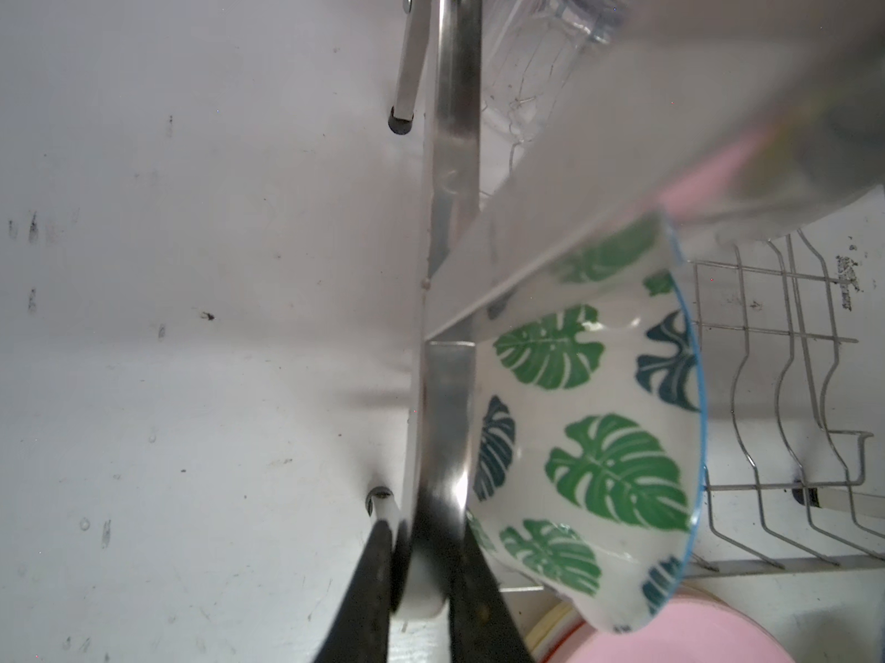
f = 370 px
Input: Estimate the vertical offset, in the gripper's frame, from the end-effector axis to the pink plate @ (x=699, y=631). [cm] A rough figure will do. Use signs: + is up.
Output: -14
Input: Could you estimate how far the pink plate is from the camera in cm? A rough figure will do.
Output: 20
Input: Camera view: the pink plate left or right of the gripper?
Output: right
